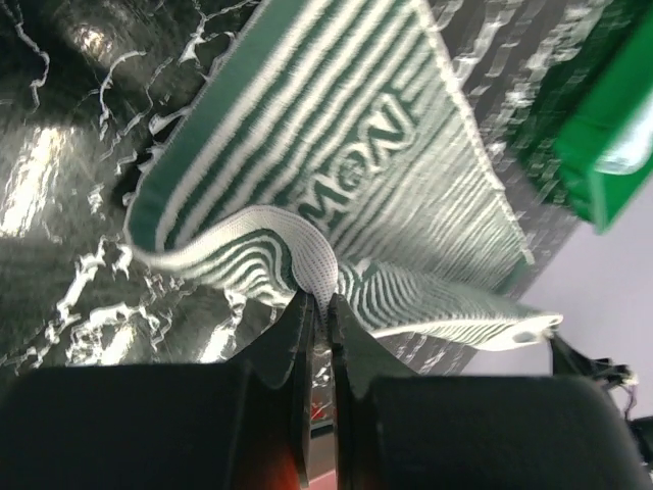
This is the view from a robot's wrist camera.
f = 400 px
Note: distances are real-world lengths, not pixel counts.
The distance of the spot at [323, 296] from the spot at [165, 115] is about 113 mm.
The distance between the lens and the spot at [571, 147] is 458 mm.
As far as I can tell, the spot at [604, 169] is 463 mm from the camera.
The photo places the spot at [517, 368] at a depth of 914 mm.
